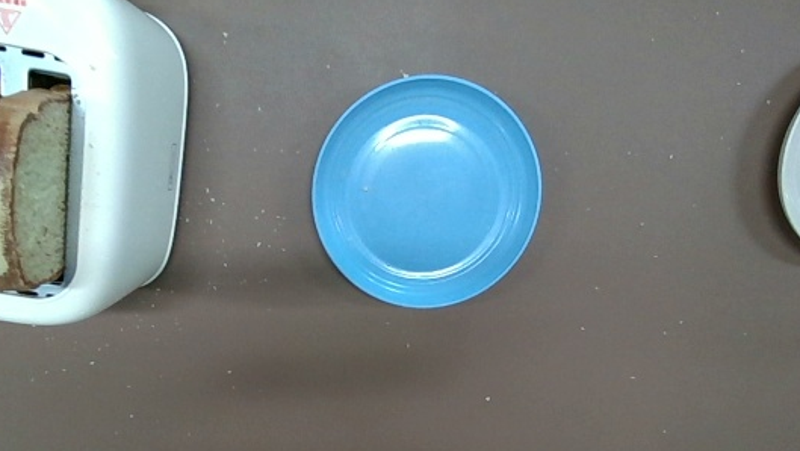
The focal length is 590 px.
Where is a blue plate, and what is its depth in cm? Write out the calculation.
Location: (428, 173)
Edge pixels: (427, 76), (427, 306)
Size in the image = 306 − 76 = 230 px
True size ≈ 19.7 cm
Depth = focal length × true size / size in the image = 590 × 19.7 / 230 = 50.5 cm
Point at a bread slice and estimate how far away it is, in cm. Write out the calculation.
Location: (26, 130)
Edge pixels: (18, 290), (24, 93)
Size in the image = √((24 − 18)² + (290 − 93)²) = 197 px
True size ≈ 10.5 cm
Depth = focal length × true size / size in the image = 590 × 10.5 / 197 = 31.4 cm
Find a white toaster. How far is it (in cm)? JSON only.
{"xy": [21, 21], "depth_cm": 33.6}
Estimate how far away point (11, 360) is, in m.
0.560
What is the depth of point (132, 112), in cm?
36.9
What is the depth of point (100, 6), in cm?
34.2
